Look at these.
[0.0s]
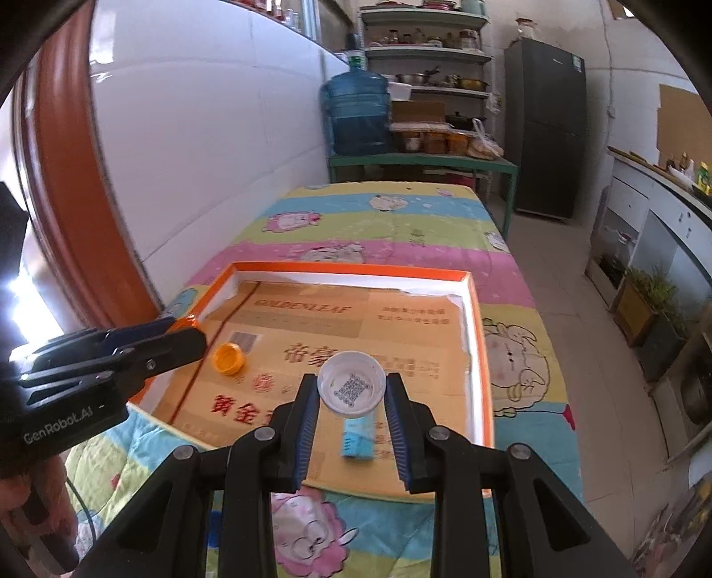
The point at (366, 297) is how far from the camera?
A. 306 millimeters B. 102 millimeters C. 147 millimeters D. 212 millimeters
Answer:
A. 306 millimeters
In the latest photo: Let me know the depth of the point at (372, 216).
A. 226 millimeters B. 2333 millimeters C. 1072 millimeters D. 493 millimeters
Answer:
D. 493 millimeters
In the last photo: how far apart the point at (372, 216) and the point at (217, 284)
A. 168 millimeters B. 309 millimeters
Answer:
B. 309 millimeters
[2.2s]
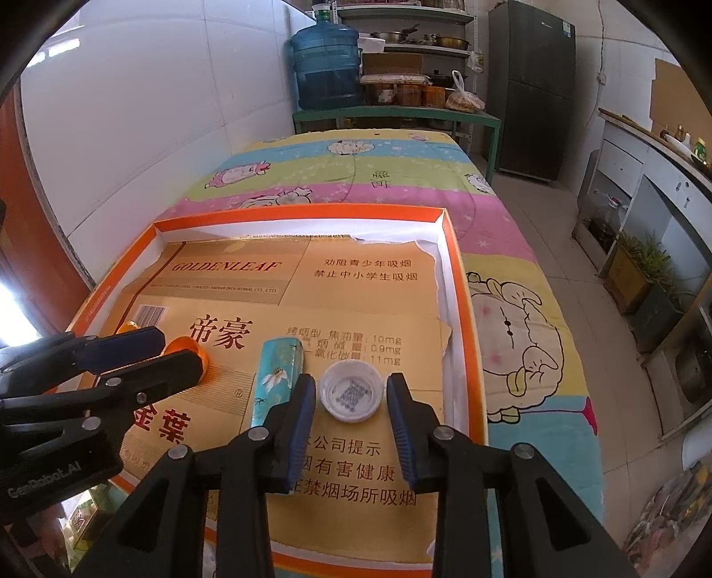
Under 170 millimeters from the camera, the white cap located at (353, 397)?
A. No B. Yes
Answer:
B. Yes
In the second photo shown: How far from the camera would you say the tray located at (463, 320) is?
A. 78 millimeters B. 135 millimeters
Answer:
B. 135 millimeters
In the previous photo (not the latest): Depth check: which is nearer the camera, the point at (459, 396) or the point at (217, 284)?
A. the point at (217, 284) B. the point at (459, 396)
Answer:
B. the point at (459, 396)
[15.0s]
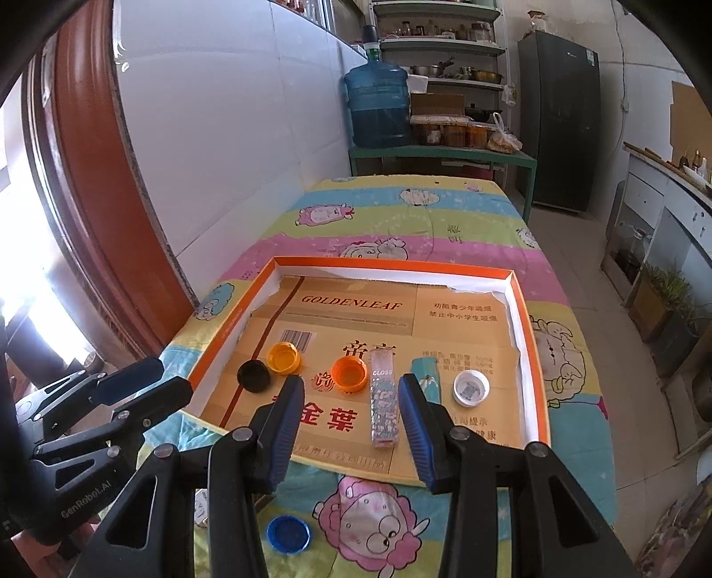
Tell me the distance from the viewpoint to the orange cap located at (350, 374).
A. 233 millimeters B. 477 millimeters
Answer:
A. 233 millimeters
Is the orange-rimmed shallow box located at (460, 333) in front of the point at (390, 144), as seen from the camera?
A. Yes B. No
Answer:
A. Yes
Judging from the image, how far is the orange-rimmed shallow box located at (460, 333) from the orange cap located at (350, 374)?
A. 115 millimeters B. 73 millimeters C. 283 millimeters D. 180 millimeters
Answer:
A. 115 millimeters
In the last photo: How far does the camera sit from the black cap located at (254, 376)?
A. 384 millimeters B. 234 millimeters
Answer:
B. 234 millimeters
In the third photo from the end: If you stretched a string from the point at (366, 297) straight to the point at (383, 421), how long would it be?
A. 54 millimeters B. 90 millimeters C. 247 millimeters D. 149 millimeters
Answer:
D. 149 millimeters
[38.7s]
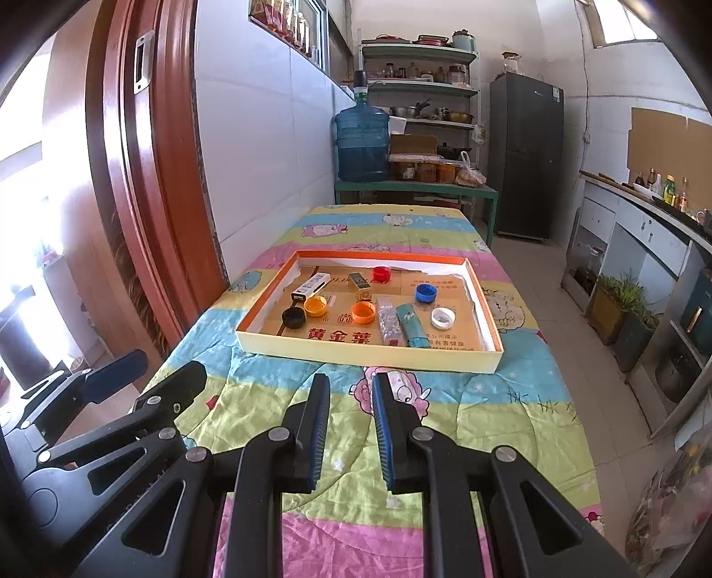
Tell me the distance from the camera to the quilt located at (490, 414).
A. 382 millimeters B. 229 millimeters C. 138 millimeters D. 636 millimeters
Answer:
B. 229 millimeters
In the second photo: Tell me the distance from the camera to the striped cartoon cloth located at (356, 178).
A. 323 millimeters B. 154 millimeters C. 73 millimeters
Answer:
A. 323 millimeters
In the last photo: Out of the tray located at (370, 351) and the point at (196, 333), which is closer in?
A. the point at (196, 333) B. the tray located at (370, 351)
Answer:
B. the tray located at (370, 351)
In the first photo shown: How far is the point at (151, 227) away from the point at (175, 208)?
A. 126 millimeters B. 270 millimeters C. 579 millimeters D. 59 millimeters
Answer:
D. 59 millimeters
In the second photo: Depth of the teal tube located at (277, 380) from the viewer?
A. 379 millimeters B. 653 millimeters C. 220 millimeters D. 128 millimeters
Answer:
D. 128 millimeters
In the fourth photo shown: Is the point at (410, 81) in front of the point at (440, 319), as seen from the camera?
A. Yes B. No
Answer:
B. No
